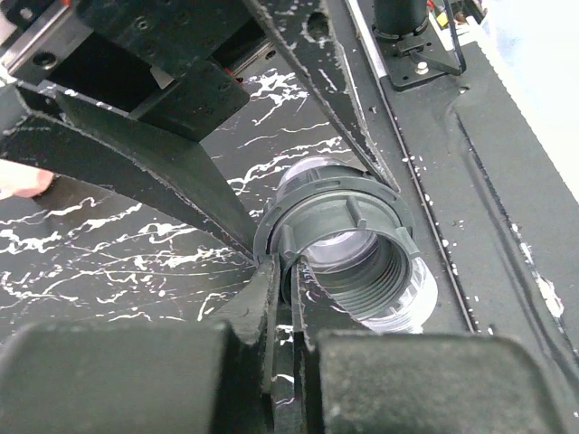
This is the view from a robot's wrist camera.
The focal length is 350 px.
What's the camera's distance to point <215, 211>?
roughly 15.0 centimetres
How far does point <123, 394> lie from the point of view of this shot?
roughly 3.1 centimetres
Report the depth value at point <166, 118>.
roughly 15.0 centimetres
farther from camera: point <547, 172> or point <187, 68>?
point <547, 172>
